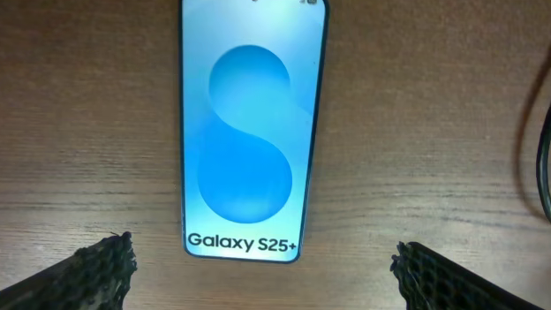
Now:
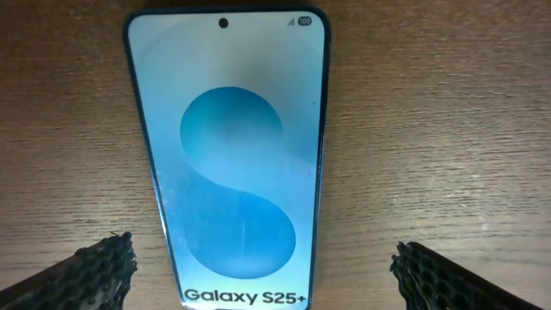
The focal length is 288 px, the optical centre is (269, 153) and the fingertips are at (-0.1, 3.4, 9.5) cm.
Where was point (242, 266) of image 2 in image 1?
[243, 210]
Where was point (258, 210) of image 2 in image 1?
[263, 155]
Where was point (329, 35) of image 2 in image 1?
[328, 12]
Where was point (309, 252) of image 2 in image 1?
[302, 197]
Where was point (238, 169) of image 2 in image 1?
[251, 116]
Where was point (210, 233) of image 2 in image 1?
[221, 174]
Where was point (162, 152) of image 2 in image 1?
[191, 97]
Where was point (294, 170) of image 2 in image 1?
[295, 119]
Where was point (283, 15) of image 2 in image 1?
out of view
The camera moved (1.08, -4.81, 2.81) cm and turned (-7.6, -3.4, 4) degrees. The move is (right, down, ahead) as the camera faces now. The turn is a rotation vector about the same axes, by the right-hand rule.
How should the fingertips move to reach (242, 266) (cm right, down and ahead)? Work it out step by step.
Same point in image 1: (243, 210)
Lens distortion: small
With the camera's turn undone = (243, 210) rotated by (7.6, 3.4, -4) degrees = (263, 172)
Shift in y = 172 - 266 = -94 px
Pixels from centre = 172 - 153 = 19 px
Depth = (focal length · move down - pixels from centre · move ahead) / shift = (288 · (-4.81) - 19 · 2.81) / (-94) = (-1385.28 - 53.39) / (-94) = -1438.67 / (-94) = 15.3 cm
Right of the camera = (x - centre x) · depth / focal length = (242 - 269) · 15.3 / 288 = -1.4 cm
Down from the camera = (y - centre y) · depth / focal length = (266 - 153) · 15.3 / 288 = 6.0 cm
Offset = (right, down, depth) - fingertips = (-1.4, 6.0, 15.3) - (-0.1, 3.4, 9.5) = (-1.3, 2.6, 5.8) cm
Would the fingertips close on that exact spot? no
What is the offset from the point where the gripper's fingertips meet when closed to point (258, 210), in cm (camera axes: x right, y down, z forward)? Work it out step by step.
Same point in image 1: (263, 155)
Lens distortion: small
With the camera's turn undone = (263, 155) rotated by (7.6, 3.4, -4) degrees = (279, 116)
Shift in y = 116 - 210 = -94 px
Pixels from centre = 116 - 153 = -37 px
Depth = (focal length · move down - pixels from centre · move ahead) / shift = (288 · (-4.81) - (-37) · 2.81) / (-94) = (-1385.28 - (-103.97)) / (-94) = -1281.31 / (-94) = 13.6 cm
Right of the camera = (x - centre x) · depth / focal length = (258 - 269) · 13.6 / 288 = -0.5 cm
Down from the camera = (y - centre y) · depth / focal length = (210 - 153) · 13.6 / 288 = 2.7 cm
Offset = (right, down, depth) - fingertips = (-0.5, 2.7, 13.6) - (-0.1, 3.4, 9.5) = (-0.4, -0.7, 4.1) cm
Would the fingertips close on that exact spot? no
